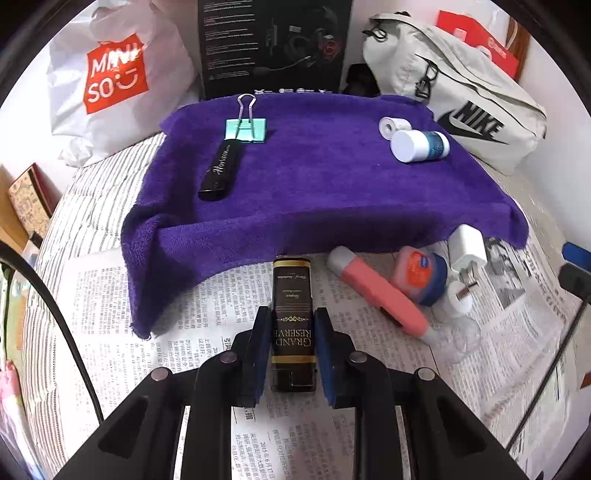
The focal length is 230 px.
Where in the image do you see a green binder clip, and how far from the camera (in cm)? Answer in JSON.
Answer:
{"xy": [246, 129], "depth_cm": 20.3}

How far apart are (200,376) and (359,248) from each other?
0.119 m

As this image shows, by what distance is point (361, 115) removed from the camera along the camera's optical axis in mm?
247

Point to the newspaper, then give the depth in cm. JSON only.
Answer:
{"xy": [192, 314], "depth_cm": 12.3}

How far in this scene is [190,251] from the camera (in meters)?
0.114

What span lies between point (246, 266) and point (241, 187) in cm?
7.1

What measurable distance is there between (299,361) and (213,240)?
76 millimetres

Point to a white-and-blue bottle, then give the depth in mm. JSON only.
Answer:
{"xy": [419, 146], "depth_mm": 186}

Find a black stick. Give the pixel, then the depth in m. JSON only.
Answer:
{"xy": [221, 171], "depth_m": 0.168}

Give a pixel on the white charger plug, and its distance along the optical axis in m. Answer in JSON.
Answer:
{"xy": [467, 249], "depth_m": 0.130}

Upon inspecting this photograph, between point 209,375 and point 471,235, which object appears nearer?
point 209,375

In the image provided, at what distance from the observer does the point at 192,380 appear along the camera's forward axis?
0.069 meters

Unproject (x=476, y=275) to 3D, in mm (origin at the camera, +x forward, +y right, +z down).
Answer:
(127, 136, 15)

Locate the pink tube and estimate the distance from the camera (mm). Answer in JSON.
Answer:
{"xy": [377, 292], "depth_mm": 125}

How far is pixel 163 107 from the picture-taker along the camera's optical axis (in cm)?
21.1

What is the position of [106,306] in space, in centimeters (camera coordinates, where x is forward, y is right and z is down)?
(11.5, -13.0, 3.5)

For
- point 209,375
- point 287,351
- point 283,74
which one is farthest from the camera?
point 283,74

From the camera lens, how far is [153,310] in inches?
4.19

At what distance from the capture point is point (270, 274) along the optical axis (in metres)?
0.140

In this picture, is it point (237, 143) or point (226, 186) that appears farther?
point (237, 143)

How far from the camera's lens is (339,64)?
24.7 centimetres

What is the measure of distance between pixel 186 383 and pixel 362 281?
106 millimetres

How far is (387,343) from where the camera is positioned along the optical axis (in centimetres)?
11.9
